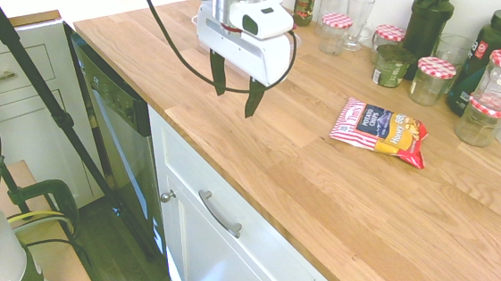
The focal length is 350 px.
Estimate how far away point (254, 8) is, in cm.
49.9
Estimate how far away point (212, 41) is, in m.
0.605
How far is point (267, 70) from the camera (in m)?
0.518
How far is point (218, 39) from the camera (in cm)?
58.9
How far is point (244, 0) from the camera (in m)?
0.493
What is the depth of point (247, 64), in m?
0.554
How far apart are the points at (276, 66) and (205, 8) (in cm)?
17.2
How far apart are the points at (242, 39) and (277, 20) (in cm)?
7.4
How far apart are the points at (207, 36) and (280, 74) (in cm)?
16.5
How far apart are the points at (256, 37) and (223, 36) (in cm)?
9.3
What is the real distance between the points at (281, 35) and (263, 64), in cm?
5.1
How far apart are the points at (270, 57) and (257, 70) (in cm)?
4.5
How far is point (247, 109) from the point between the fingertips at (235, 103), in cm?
5.1
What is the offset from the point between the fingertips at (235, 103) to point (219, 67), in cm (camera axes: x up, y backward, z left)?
6.5, 2.0, 2.8
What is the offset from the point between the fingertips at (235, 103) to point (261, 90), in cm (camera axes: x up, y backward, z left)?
2.0, 6.2, -4.9
